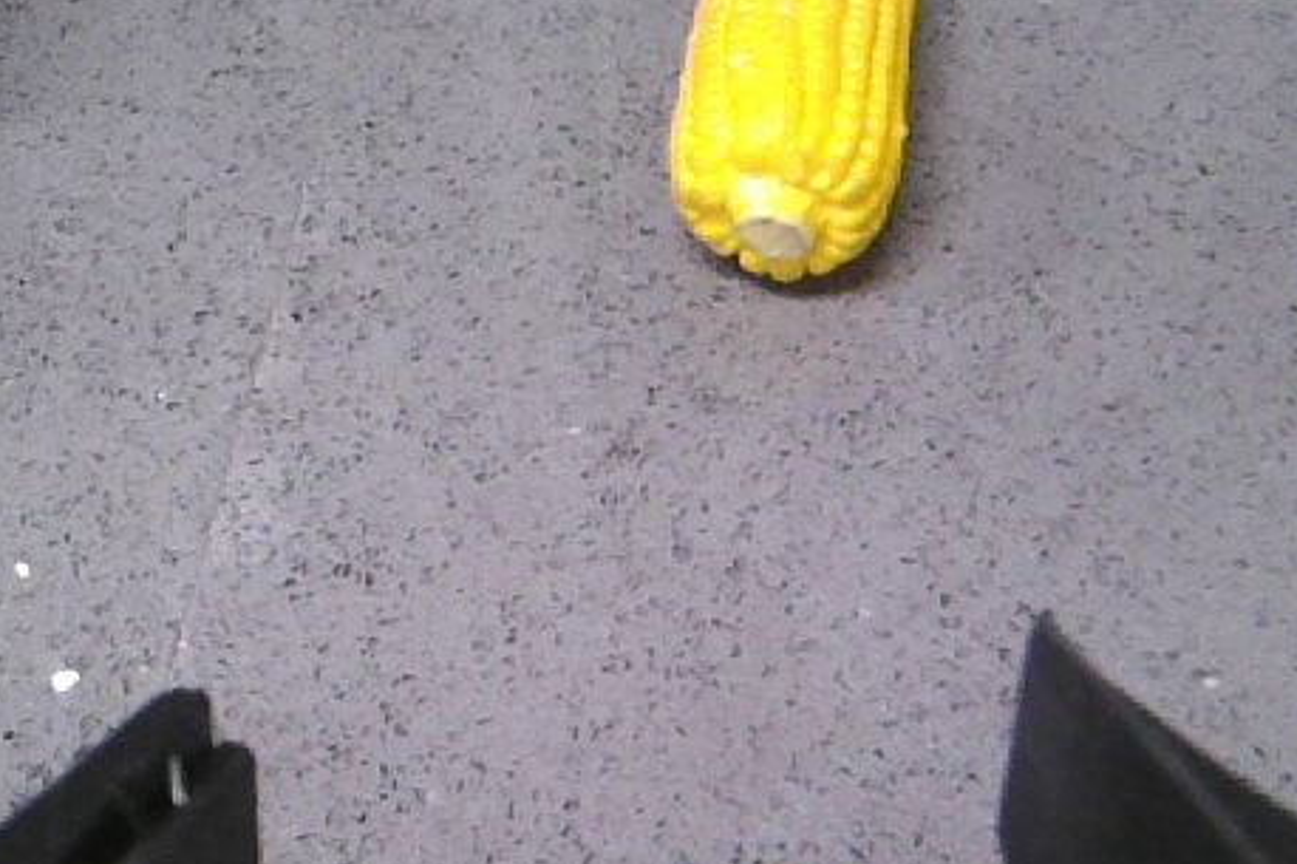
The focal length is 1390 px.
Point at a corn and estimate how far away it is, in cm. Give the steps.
Pixel: (788, 120)
Opposite edges: (702, 0), (910, 26)
Size in the image = sqrt((910 - 702)**2 + (26 - 0)**2) = 210 px
Physical size ~ 4.7 cm
Depth = focal length * physical size / size in the image = 1390 * 4.7 / 210 = 31.1 cm
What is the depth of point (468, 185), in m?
0.342
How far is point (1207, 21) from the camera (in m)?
0.367
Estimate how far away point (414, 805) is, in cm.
26.0
